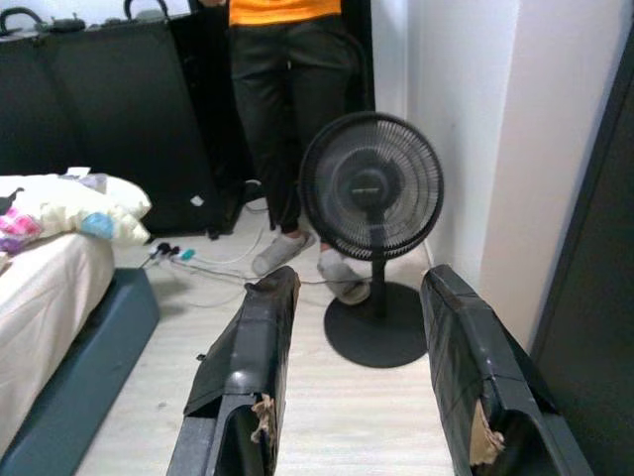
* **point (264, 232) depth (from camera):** 1.571 metres
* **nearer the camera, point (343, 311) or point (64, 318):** point (64, 318)
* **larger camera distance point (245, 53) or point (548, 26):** point (245, 53)
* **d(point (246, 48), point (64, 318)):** 0.809 metres
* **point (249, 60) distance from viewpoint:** 1.108 metres
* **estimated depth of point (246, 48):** 1.101 metres
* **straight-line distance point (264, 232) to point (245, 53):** 0.679 metres
